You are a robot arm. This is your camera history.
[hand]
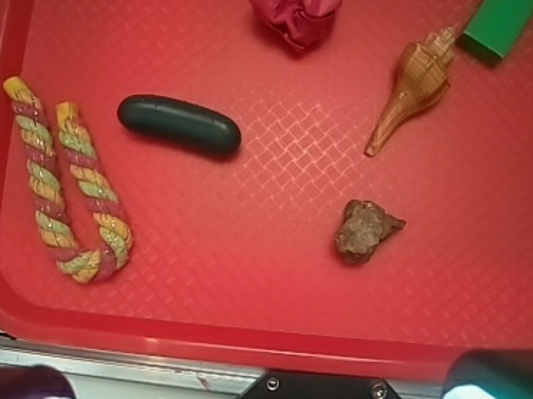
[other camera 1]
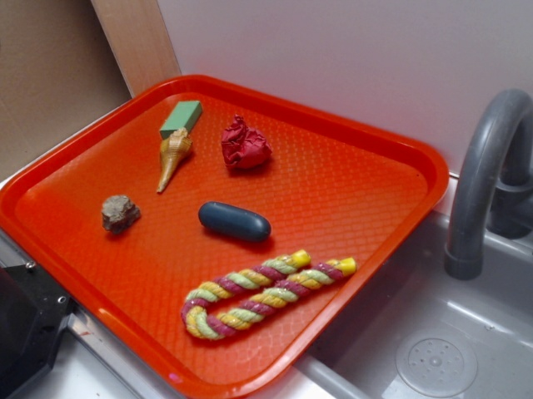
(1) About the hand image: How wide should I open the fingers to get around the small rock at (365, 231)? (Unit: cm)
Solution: around 3.4 centimeters
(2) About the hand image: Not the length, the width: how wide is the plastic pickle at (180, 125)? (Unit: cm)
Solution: around 2.4 centimeters
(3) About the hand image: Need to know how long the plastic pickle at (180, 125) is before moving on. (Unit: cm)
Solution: around 7.3 centimeters
